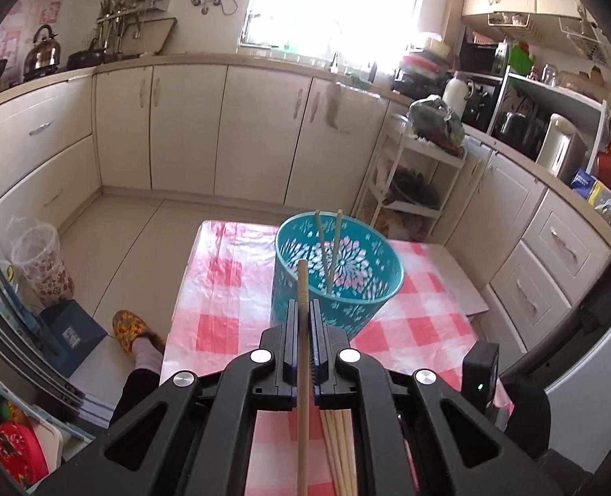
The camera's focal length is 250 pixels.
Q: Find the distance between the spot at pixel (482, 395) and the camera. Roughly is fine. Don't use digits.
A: Fourteen centimetres.
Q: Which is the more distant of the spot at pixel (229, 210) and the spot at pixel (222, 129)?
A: The spot at pixel (229, 210).
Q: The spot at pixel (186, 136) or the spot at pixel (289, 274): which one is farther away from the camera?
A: The spot at pixel (186, 136).
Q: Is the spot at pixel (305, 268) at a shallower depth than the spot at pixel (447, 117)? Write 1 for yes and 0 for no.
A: 1
